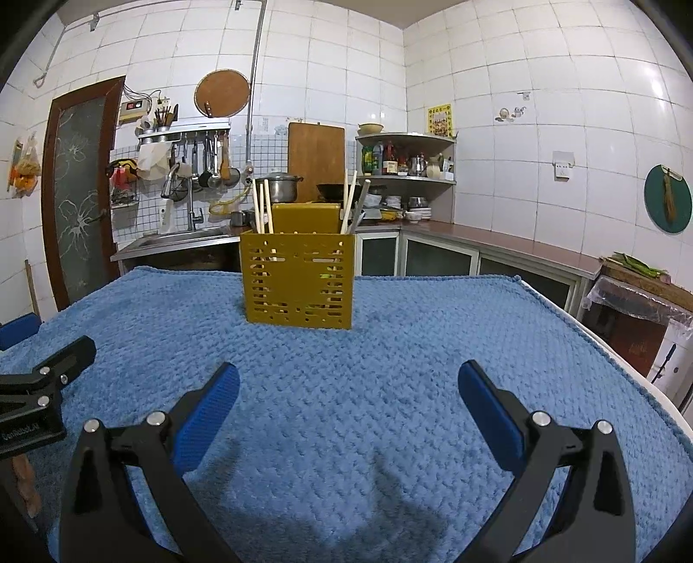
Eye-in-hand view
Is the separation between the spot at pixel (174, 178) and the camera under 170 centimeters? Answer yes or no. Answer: Yes
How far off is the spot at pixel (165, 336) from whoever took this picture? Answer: 30.7 centimeters
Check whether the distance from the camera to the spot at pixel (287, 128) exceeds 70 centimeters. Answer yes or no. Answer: Yes
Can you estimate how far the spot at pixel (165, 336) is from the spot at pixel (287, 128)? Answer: 168.3 centimeters
